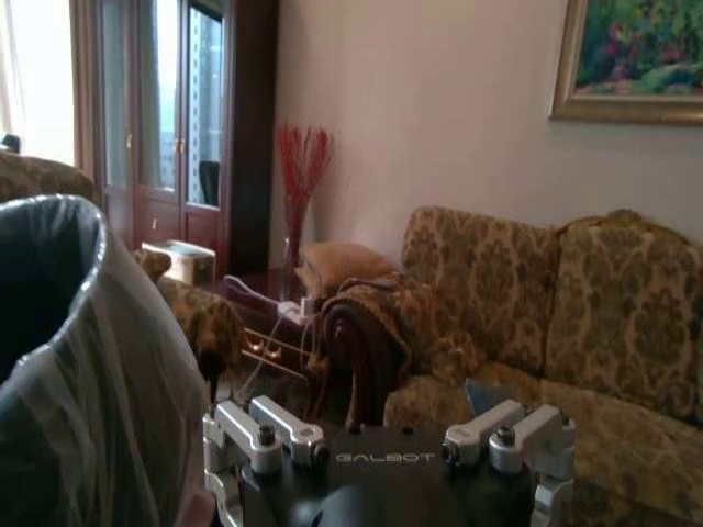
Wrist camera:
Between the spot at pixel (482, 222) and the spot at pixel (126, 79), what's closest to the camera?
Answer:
The spot at pixel (482, 222)
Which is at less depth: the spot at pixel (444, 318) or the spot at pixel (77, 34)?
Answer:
The spot at pixel (444, 318)
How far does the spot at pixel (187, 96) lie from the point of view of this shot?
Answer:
8.2 feet
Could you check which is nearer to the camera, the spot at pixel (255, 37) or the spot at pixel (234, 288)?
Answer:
The spot at pixel (234, 288)
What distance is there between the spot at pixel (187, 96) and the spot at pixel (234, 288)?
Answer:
3.9 feet
